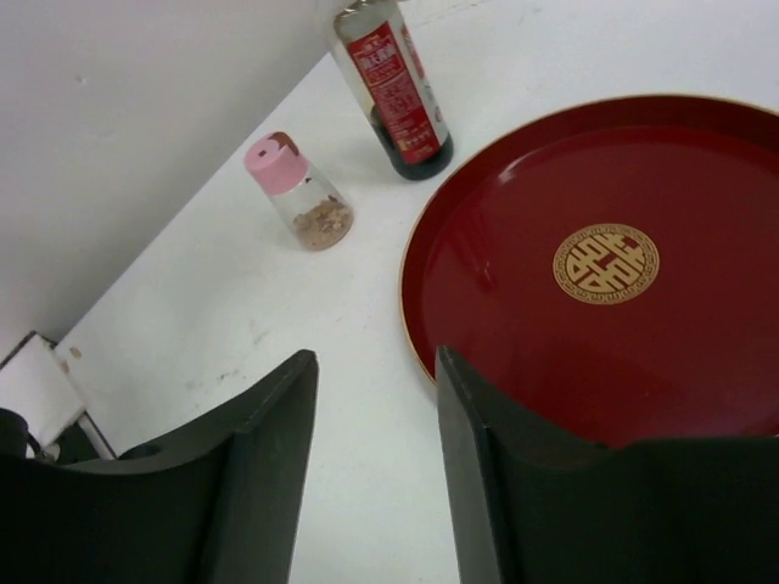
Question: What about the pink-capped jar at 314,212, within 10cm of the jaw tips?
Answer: no

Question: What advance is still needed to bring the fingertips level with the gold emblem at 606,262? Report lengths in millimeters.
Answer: 156mm

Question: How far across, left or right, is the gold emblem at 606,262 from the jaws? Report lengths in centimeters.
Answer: right: 16.0cm

